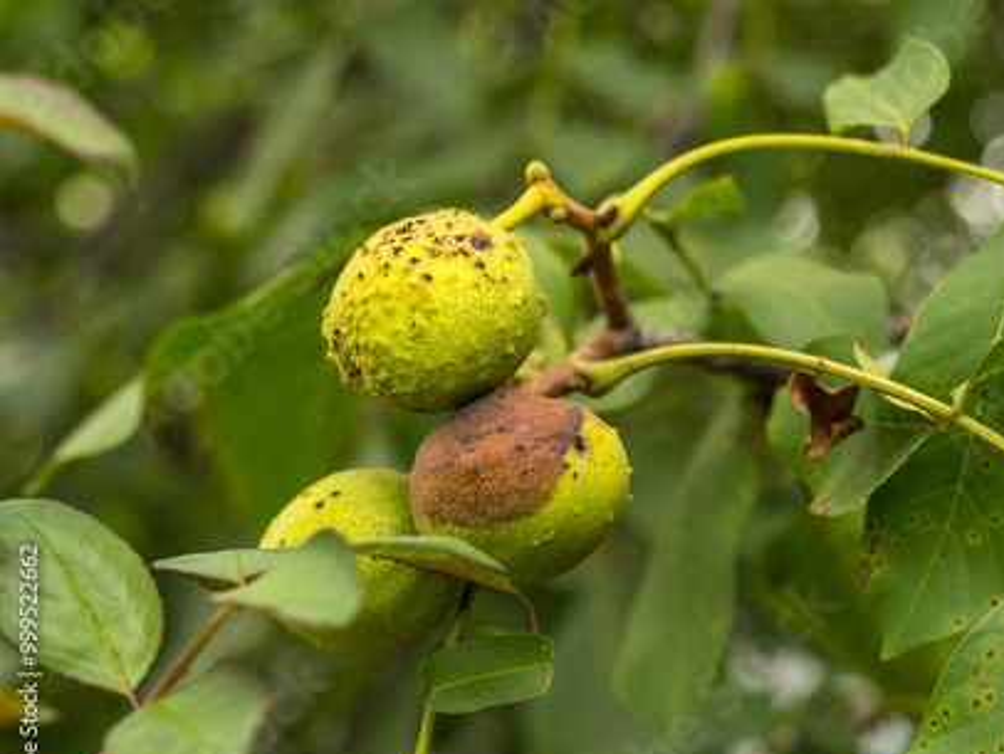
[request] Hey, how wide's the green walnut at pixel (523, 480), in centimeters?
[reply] 4.3
